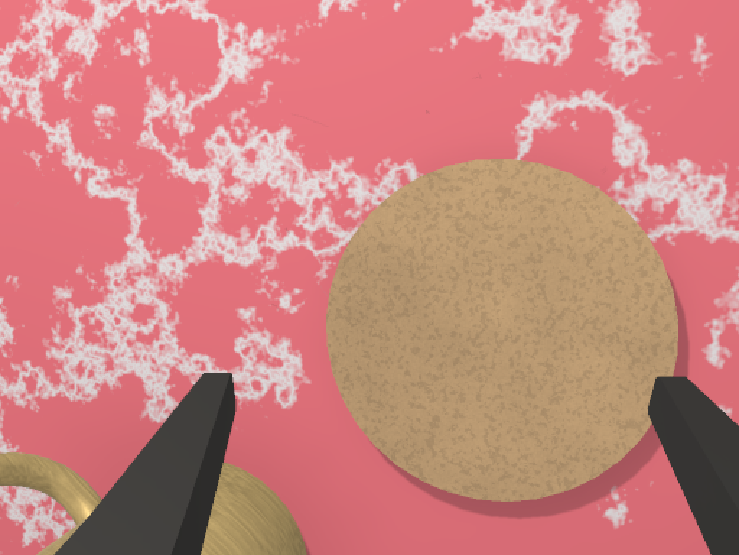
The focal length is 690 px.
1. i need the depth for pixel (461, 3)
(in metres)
approx. 0.203 metres
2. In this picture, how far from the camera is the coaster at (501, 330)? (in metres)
approx. 0.207 metres
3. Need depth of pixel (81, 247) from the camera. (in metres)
approx. 0.240 metres
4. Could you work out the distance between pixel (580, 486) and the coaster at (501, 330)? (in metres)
approx. 0.054 metres
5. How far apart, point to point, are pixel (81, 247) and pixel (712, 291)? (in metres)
approx. 0.204 metres
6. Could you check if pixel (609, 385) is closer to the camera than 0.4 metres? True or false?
true
